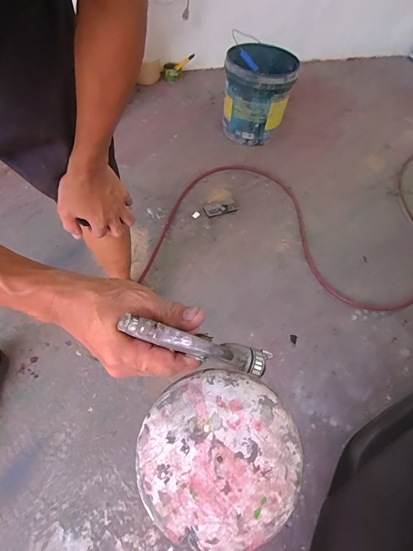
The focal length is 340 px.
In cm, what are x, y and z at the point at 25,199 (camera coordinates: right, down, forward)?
(-68.2, -28.6, 128.4)

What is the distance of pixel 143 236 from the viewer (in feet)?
3.979

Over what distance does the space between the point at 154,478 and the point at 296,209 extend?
1.327 metres

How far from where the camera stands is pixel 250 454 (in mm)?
158

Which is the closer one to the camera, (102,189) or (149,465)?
(149,465)

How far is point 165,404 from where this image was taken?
16.5cm

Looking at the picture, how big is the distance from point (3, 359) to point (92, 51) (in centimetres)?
79.1

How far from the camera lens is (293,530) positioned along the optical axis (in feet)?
2.439

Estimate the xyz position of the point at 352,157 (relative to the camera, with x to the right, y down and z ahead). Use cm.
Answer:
(73.1, -58.9, 170.4)

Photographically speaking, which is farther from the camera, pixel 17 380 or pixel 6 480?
pixel 17 380

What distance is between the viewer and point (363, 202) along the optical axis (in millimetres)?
1450

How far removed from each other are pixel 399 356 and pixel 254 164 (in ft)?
3.290

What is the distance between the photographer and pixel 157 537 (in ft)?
2.352

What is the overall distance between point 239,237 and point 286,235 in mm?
177

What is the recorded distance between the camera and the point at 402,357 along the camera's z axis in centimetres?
101.1

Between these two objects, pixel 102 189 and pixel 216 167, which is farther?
pixel 216 167

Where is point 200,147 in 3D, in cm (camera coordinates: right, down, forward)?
(-3.0, -62.4, 166.3)

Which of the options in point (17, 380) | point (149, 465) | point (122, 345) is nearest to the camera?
point (149, 465)

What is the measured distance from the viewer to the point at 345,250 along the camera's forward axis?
1273 millimetres

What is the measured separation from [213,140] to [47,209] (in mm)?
853

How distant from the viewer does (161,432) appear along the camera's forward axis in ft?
0.529

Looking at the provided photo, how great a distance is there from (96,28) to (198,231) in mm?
902

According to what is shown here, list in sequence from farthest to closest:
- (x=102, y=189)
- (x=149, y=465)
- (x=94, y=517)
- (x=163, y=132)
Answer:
(x=163, y=132)
(x=94, y=517)
(x=102, y=189)
(x=149, y=465)
